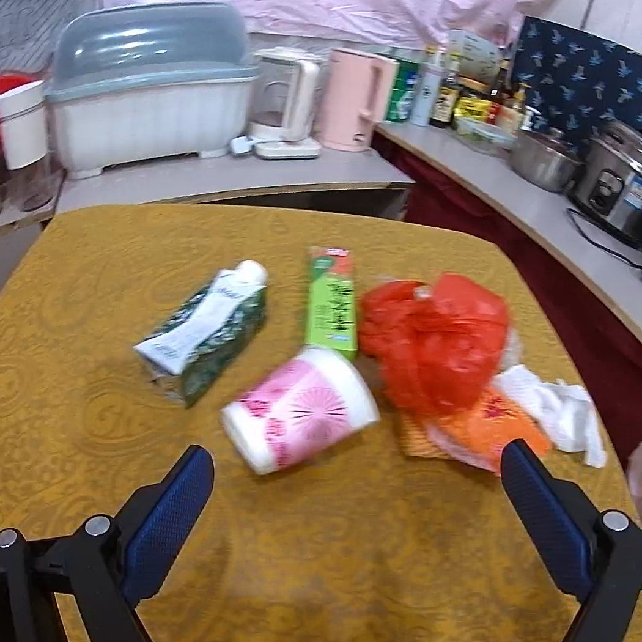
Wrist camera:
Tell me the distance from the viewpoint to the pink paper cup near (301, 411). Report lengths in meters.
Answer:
0.228 m
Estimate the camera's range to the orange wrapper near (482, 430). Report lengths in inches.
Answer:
10.2 in
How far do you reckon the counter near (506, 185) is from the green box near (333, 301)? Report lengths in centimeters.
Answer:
60.4 cm
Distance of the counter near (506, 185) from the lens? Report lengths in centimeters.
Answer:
72.7 cm
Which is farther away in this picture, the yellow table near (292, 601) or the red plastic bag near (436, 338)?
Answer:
the red plastic bag
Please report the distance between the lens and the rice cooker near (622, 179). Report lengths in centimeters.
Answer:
64.1 cm
